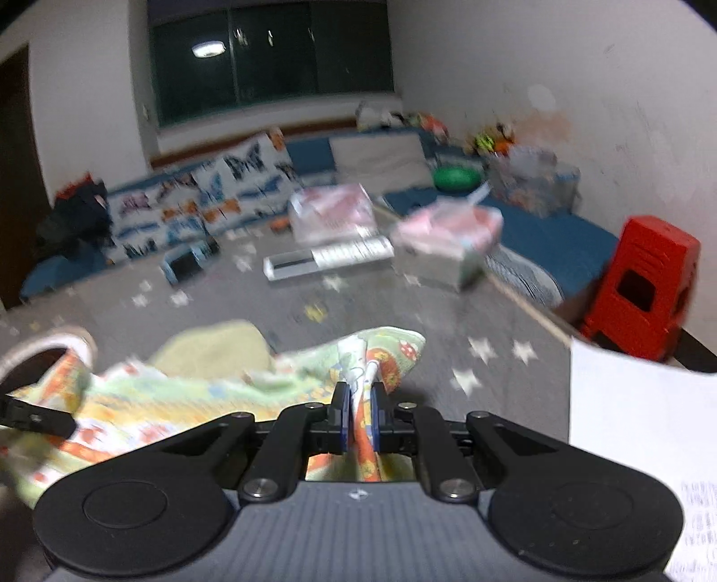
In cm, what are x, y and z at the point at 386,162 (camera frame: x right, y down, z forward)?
(17.7, -90.1, 189.3)

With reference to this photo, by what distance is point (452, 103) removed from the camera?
1.949 metres

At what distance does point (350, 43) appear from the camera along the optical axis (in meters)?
2.221

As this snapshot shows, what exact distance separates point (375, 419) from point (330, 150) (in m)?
2.058

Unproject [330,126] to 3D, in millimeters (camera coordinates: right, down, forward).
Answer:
(-196, -1307, 2106)

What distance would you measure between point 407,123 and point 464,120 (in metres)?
0.396

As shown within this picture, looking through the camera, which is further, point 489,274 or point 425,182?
point 425,182

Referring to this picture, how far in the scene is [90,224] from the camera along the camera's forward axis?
1315 mm

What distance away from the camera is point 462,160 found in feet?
5.851

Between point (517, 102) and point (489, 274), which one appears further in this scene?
point (517, 102)

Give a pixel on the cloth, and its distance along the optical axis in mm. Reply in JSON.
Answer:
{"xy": [179, 394], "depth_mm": 213}

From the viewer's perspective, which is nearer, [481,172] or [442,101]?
[481,172]

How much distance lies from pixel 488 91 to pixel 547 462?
221.3 cm

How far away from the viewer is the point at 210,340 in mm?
265

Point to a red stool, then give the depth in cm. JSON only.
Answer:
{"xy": [645, 287], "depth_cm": 83.4}

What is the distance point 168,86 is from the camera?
1882mm

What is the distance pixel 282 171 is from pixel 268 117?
0.837 metres

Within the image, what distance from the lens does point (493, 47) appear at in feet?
4.577

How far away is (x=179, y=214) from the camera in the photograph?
1588mm
